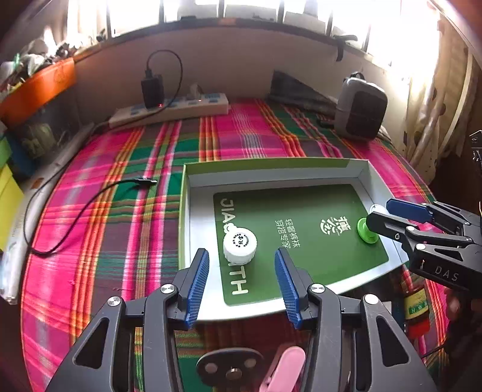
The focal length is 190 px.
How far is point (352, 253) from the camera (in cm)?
16.3
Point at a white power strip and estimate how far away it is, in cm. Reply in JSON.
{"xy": [213, 104], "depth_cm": 32.1}
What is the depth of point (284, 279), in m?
0.09
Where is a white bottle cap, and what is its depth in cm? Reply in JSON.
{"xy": [240, 242], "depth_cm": 14.5}
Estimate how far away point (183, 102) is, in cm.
32.4
